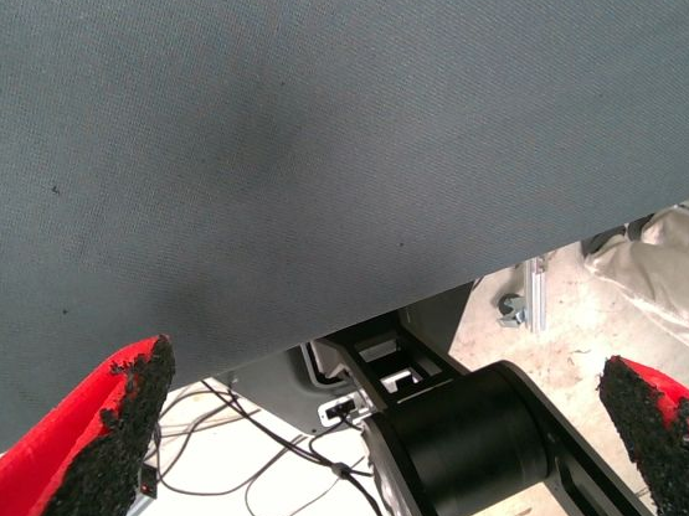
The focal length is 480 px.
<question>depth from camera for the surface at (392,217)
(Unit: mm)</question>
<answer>Around 174 millimeters.</answer>
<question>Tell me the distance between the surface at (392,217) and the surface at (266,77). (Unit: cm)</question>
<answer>Around 6.5 centimeters.</answer>
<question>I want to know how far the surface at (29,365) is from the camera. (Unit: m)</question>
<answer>Around 0.151 meters.</answer>
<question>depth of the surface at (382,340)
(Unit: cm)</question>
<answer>Around 76.9 centimeters.</answer>
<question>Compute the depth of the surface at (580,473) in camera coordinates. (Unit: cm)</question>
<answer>Around 41.5 centimeters.</answer>
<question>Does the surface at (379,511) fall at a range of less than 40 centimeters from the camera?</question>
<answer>No.</answer>
